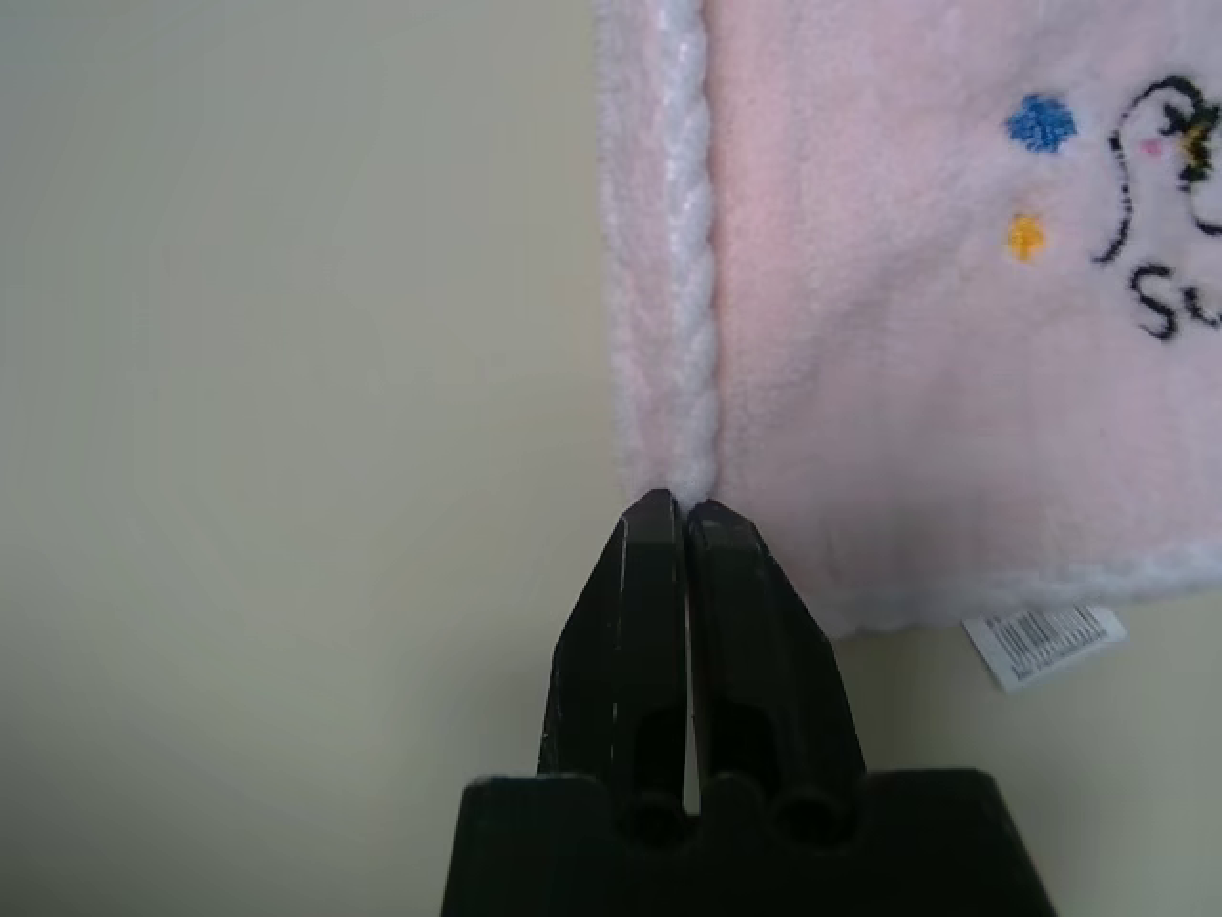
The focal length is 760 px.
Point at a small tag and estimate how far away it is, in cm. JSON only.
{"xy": [1041, 639], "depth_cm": 14.0}
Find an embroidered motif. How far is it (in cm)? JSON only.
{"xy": [1154, 148], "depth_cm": 12.2}
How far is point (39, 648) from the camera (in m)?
0.147
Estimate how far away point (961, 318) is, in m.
0.128
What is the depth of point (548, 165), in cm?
13.5
